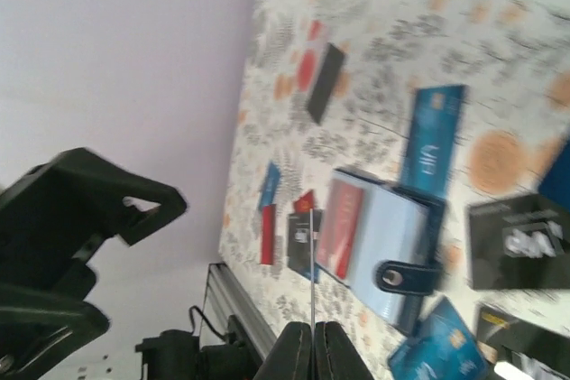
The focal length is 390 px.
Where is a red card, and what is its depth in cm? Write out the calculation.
Position in the image: (268, 212)
Endpoints: (267, 263), (268, 205)
Size in pixels = √((268 − 267)² + (263 − 205)²) = 58 px
Physical size ≈ 8.5 cm
Distance = focal length × physical size ÷ size in pixels = 390 × 8.5 ÷ 58 = 57.2 cm
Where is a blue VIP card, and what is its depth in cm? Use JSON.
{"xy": [437, 364], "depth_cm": 26.0}
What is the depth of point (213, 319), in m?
0.79
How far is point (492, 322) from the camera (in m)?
0.23
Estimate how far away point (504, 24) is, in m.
0.24
